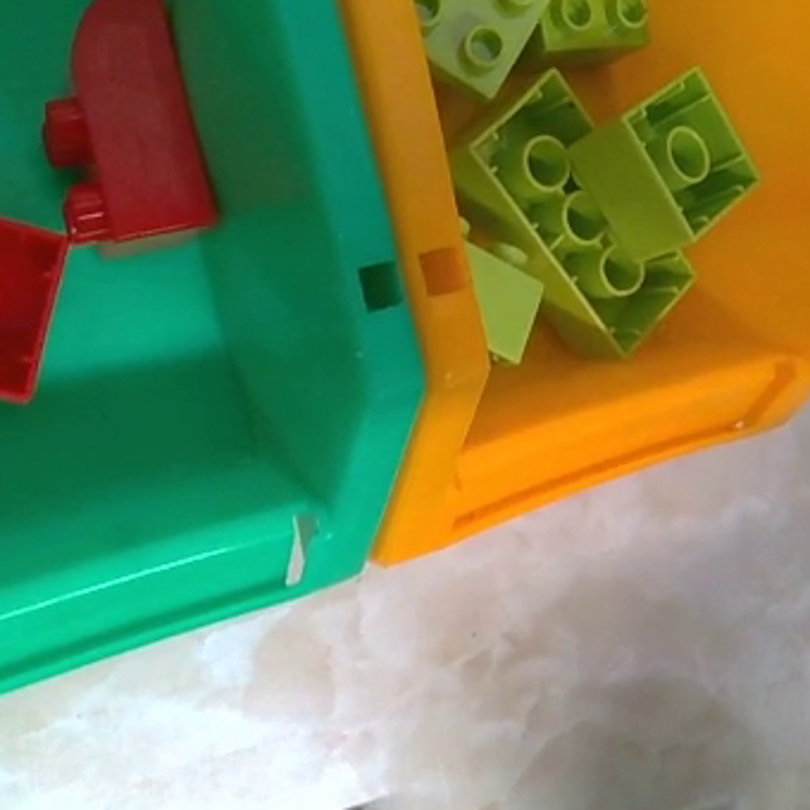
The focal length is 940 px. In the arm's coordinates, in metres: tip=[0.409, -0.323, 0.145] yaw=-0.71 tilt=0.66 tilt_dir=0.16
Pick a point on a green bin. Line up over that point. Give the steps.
Green bin: pixel (25, 561)
Where the gripper would land: (209, 578)
Offset right in the image ≈ -0.030 m
Offset up in the image ≈ 0.003 m
Image right, in the arm's axes = (cos(yaw), sin(yaw)) = (cos(-0.71), sin(-0.71)) = (0.758, -0.652)
Image up, in the arm's axes = (-sin(yaw), cos(yaw)) = (0.652, 0.758)
Move = offset right × image right + offset up × image up = -0.030 × (0.758, -0.652) + 0.003 × (0.652, 0.758) = (-0.021, 0.022) m
Goal = tip + move = (0.409, -0.323) + (-0.021, 0.022) = (0.388, -0.301) m
Length of the move = √((-0.021)² + 0.022²) = 0.030 m
Lined up to begin with (within 0.02 m)? 0.030 ≥ 0.02, so no
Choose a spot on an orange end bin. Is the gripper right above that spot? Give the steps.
Orange end bin: pixel (808, 156)
Where the gripper would land: (209, 578)
Offset right in the image ≈ 0.126 m
Offset up in the image ≈ 0.086 m
Image right, in the arm's axes = (cos(yaw), sin(yaw)) = (cos(-0.71), sin(-0.71)) = (0.758, -0.652)
Image up, in the arm's axes = (-sin(yaw), cos(yaw)) = (0.652, 0.758)
Move = offset right × image right + offset up × image up = 0.126 × (0.758, -0.652) + 0.086 × (0.652, 0.758) = (0.152, -0.017) m
Goal = tip + move = (0.409, -0.323) + (0.152, -0.017) = (0.561, -0.340) m
Length of the move = √(0.152² + (-0.017)²) = 0.153 m
Lined up (within 0.02 m)? 0.153 ≥ 0.02, so no
